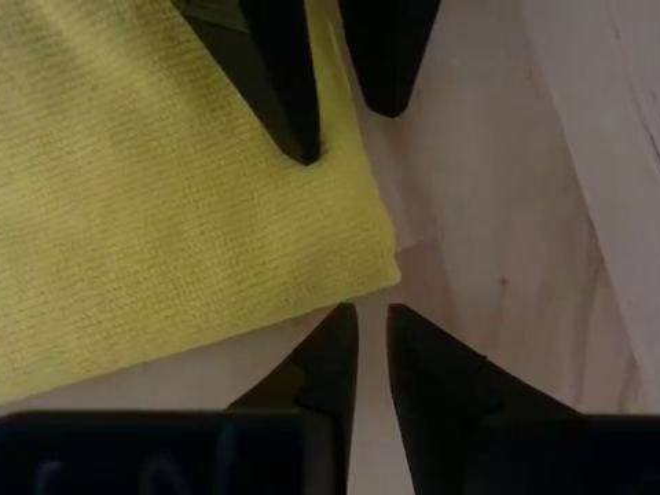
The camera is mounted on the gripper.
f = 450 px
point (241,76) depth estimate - 9 centimeters
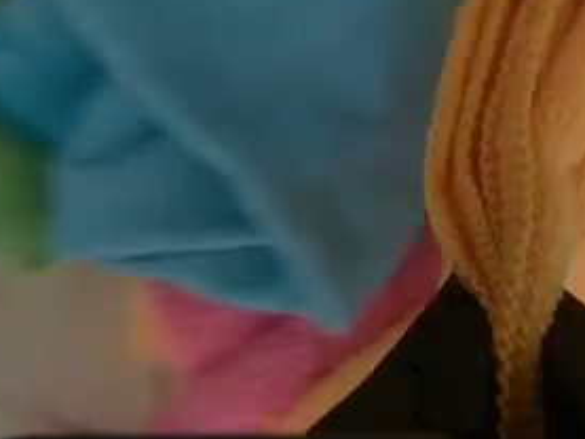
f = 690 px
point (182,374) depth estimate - 30 centimeters
